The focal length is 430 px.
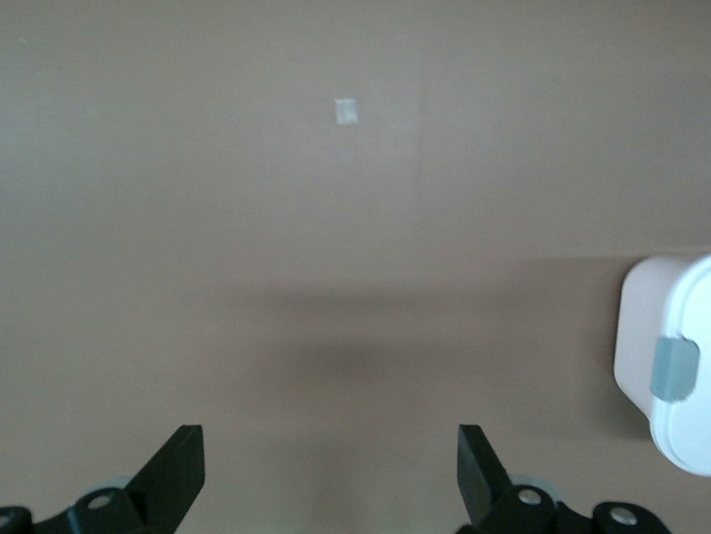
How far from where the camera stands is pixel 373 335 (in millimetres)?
587

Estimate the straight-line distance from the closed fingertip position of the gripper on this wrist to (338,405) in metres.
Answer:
0.466

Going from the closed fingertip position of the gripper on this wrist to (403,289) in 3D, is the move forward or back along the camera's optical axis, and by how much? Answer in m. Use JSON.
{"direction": "forward", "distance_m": 0.408}

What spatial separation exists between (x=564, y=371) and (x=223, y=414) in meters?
0.483

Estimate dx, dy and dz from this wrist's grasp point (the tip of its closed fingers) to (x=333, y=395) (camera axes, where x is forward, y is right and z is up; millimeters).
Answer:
(445, -25, -112)

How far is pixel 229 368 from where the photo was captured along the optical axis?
604mm

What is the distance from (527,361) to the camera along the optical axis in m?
0.587

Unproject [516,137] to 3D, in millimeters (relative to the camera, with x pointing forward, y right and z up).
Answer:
(529, 194, 166)

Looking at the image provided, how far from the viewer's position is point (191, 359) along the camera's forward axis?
602 millimetres

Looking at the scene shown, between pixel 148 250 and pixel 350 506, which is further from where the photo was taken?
pixel 350 506

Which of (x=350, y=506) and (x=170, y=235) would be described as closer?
(x=170, y=235)

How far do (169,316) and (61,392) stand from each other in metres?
0.208

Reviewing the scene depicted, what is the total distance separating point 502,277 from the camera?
0.564 meters

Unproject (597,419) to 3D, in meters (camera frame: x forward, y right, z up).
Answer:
(0.600, 0.335, -0.208)

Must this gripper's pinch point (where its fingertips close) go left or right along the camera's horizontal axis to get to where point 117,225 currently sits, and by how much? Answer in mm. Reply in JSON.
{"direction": "left", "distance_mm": 310}

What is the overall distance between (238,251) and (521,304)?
381 mm

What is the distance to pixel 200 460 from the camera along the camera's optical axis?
0.501 ft

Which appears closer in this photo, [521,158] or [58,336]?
[521,158]

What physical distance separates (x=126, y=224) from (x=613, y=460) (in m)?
0.751

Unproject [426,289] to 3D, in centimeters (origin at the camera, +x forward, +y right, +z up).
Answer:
(57.1, 8.9, -2.4)

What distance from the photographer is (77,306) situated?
591 mm

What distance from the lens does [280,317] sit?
1.921 feet

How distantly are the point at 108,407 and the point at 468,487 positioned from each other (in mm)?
644

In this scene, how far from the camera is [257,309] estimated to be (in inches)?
23.00

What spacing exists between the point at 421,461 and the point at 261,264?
1.197 ft
